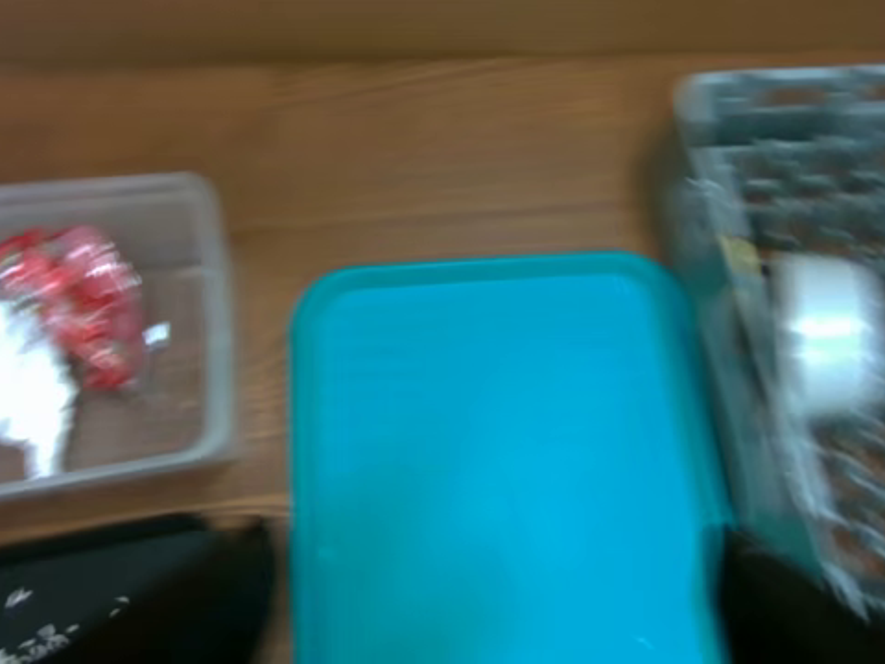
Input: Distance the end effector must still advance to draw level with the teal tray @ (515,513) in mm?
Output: ~260 mm
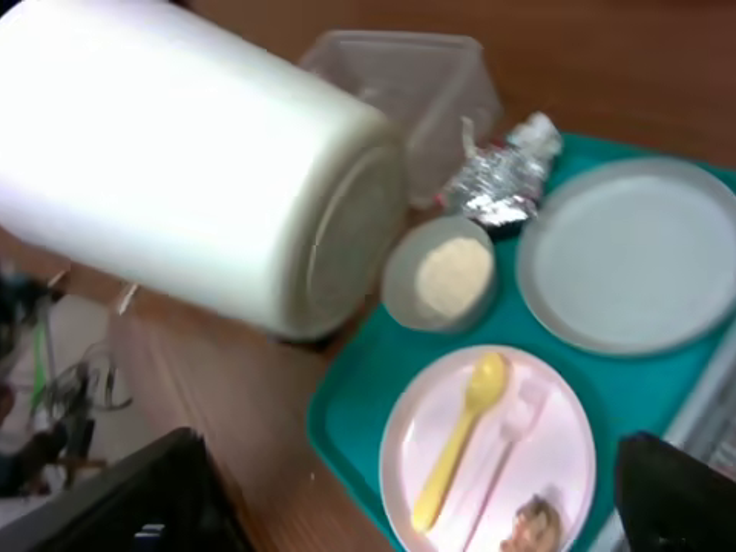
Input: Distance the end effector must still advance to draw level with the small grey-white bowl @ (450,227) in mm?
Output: ~410 mm
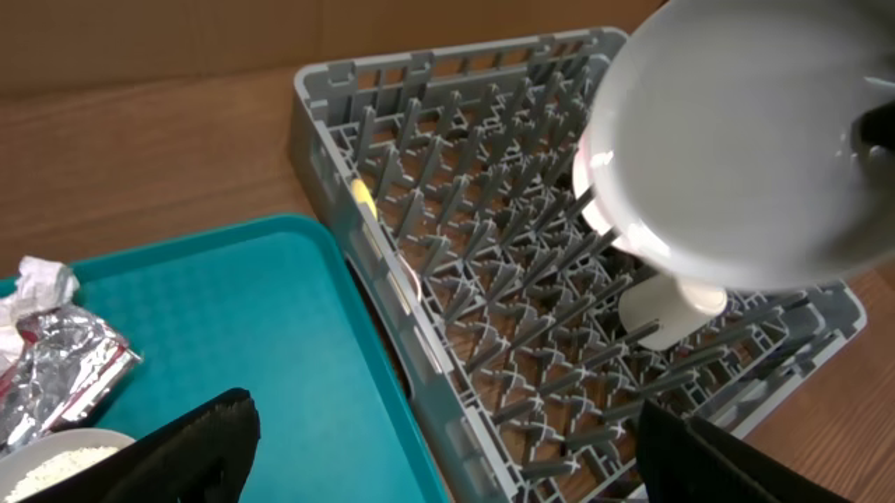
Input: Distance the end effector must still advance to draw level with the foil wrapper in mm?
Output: ~184 mm
